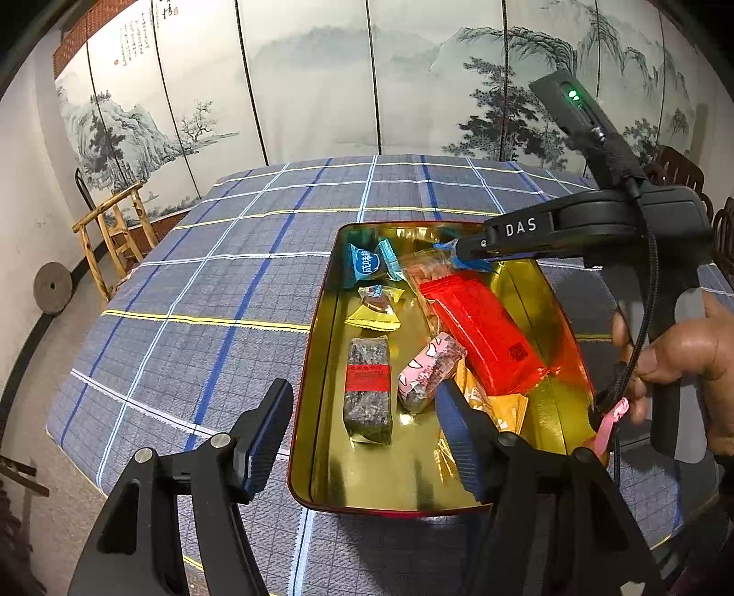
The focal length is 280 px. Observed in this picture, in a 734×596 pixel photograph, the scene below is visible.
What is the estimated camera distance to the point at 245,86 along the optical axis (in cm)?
79.3

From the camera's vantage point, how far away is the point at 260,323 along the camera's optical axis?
0.25 metres

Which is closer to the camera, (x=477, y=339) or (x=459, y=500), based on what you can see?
(x=459, y=500)

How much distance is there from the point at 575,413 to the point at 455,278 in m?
0.14

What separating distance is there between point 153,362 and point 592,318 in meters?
0.45

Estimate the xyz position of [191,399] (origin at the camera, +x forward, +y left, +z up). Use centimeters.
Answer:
(19.7, 14.6, -7.4)

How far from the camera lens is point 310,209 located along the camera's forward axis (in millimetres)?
397

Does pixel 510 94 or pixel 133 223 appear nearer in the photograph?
pixel 510 94

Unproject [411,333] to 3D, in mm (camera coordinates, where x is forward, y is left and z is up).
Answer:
(229, -38, -18)

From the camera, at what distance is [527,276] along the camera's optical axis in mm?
219

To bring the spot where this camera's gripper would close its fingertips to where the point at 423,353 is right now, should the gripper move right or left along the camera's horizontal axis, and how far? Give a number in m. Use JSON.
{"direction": "right", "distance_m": 0.038}

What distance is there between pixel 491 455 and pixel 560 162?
1.36 metres

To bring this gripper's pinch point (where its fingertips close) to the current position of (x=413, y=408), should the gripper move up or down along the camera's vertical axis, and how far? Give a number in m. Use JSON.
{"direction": "down", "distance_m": 0.028}

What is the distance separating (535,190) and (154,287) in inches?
25.42

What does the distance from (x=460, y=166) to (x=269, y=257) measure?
0.43 metres

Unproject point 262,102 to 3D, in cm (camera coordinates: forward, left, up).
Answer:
(85.5, 41.6, 84.3)

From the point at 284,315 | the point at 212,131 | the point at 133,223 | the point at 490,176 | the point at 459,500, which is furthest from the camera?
the point at 133,223

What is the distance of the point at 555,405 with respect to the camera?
0.550 feet

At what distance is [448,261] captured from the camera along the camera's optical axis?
248mm

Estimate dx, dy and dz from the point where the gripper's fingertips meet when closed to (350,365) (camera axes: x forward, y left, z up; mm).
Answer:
(39, 9, 2)

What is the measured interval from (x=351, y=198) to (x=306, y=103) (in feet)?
2.64

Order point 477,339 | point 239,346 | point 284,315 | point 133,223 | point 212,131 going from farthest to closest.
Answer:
1. point 133,223
2. point 212,131
3. point 284,315
4. point 239,346
5. point 477,339

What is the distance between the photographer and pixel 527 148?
876 millimetres

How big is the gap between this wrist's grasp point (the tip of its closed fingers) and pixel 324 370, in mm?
77

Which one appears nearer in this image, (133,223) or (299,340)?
(299,340)

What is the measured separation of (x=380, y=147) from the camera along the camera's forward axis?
99.1 centimetres

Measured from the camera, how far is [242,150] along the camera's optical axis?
1.02 meters
